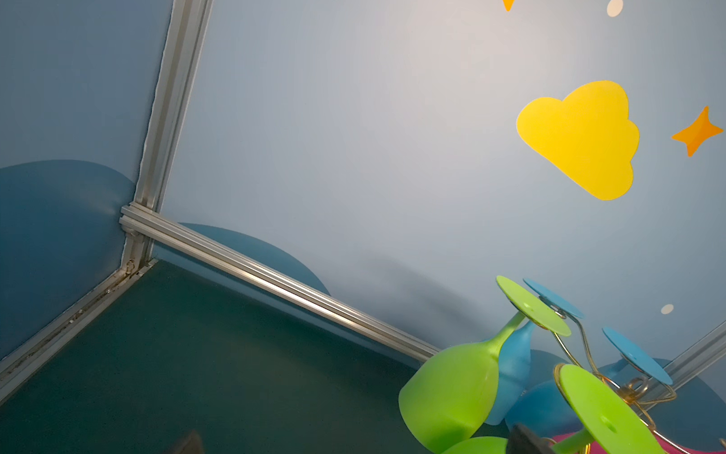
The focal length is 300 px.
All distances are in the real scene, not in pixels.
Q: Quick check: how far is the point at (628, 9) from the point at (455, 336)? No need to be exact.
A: My estimate is 22 in.
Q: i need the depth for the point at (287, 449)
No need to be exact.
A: That's 15 in.
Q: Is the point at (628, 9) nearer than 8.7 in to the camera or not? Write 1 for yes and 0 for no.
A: 0
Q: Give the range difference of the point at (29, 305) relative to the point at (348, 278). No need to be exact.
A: That's about -10 in.
